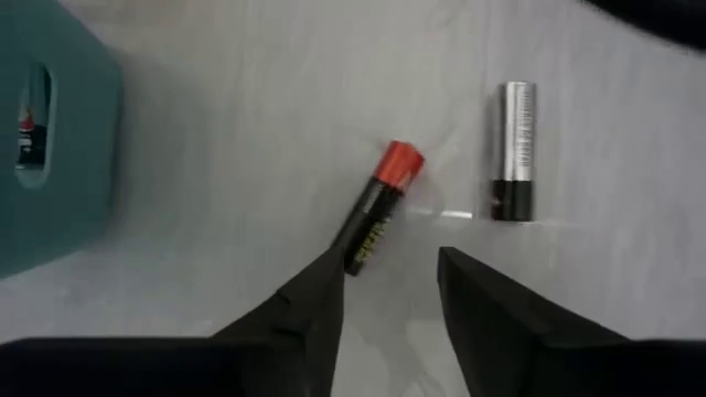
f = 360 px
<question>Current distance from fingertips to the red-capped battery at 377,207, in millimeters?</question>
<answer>21 mm</answer>
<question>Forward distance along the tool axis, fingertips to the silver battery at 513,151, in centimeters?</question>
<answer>2.3 cm</answer>
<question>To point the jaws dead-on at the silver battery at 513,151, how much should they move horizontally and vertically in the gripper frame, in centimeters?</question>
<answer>4.3 cm right, 3.0 cm up</answer>
